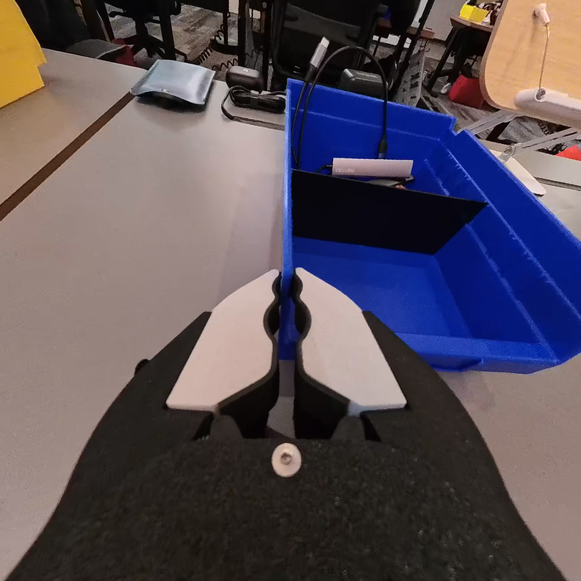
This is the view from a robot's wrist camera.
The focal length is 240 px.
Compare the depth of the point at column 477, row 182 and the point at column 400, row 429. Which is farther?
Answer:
the point at column 477, row 182
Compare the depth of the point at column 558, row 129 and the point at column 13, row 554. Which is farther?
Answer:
the point at column 558, row 129
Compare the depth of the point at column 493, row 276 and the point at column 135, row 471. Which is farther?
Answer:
the point at column 493, row 276
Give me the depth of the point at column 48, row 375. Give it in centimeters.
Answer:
about 16.0 centimetres
